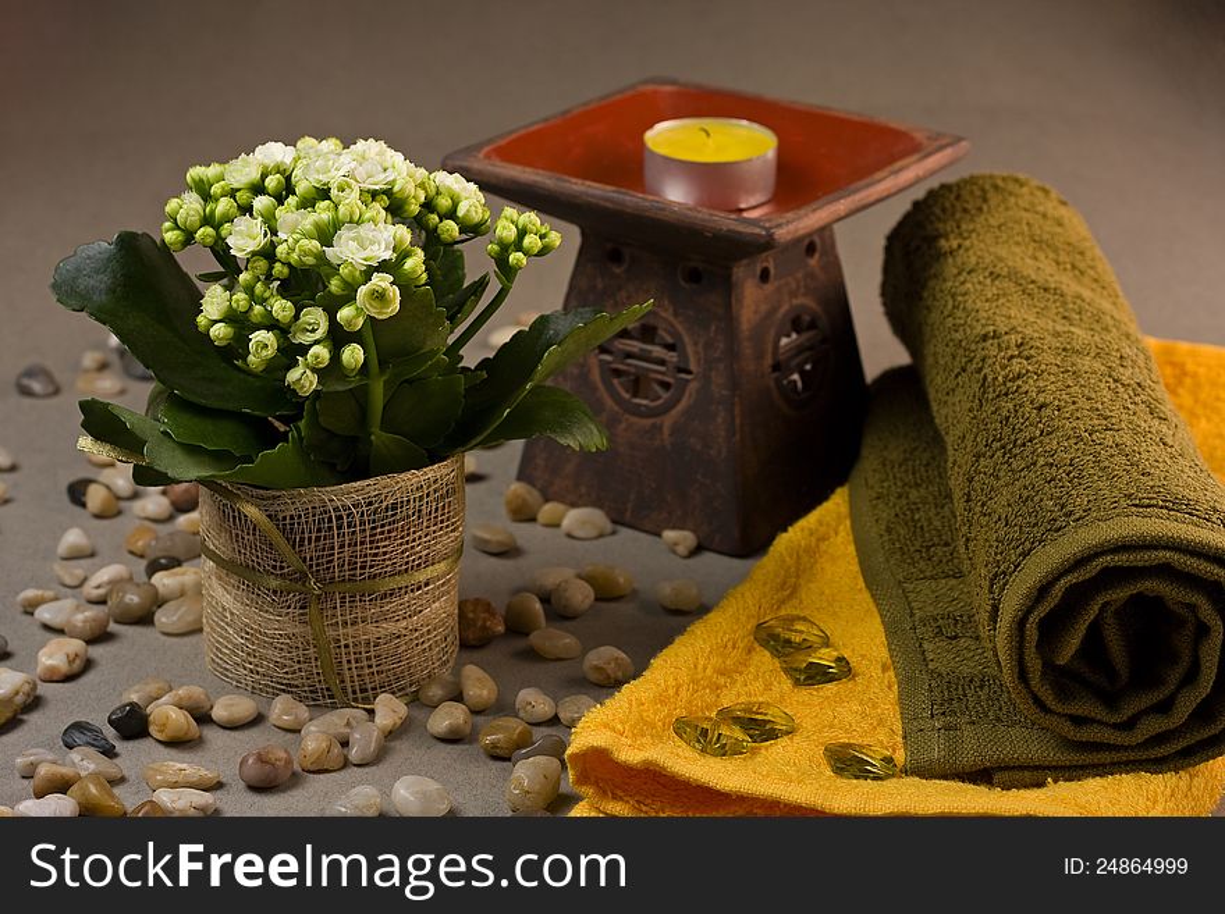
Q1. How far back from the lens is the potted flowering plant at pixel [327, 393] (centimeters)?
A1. about 69.4 cm

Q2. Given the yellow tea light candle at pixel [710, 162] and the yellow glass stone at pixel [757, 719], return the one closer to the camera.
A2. the yellow glass stone

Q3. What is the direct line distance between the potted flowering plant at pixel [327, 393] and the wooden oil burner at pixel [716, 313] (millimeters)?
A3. about 161 mm

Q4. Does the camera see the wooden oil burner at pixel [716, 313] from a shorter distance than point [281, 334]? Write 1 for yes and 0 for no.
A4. 0

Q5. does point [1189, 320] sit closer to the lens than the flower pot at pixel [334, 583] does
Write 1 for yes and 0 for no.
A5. 0

